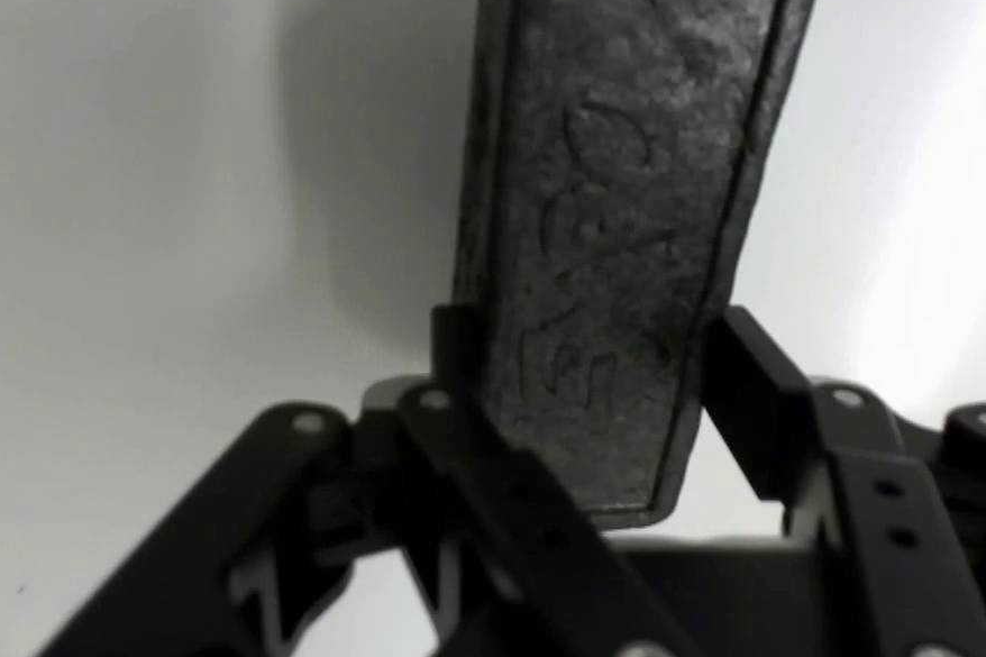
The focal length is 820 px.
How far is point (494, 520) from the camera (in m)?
0.090
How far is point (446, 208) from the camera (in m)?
0.226
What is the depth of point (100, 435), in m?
0.246
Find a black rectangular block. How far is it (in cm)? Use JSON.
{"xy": [646, 2], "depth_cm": 13.0}
